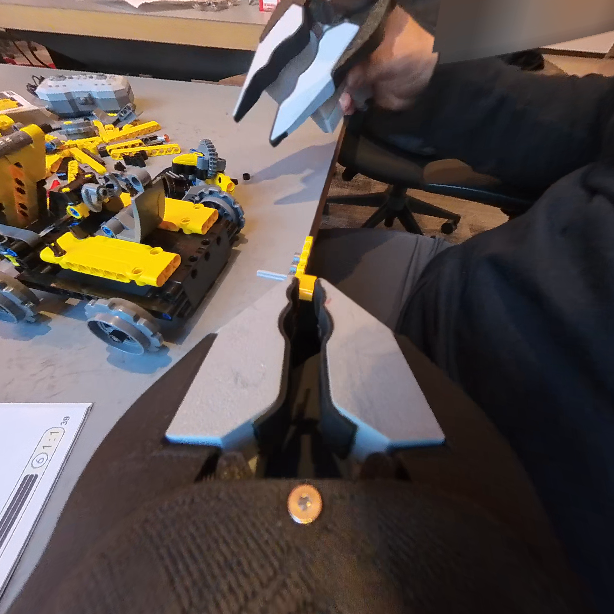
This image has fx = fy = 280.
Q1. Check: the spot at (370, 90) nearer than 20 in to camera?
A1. yep

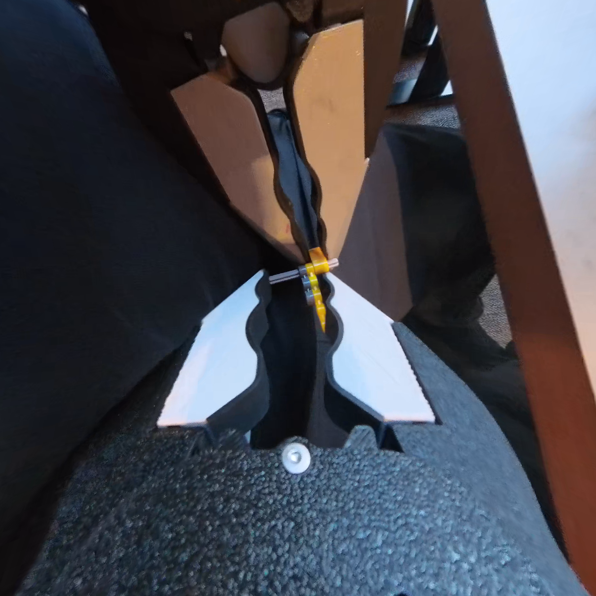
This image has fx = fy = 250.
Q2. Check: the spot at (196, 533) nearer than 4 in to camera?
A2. yep

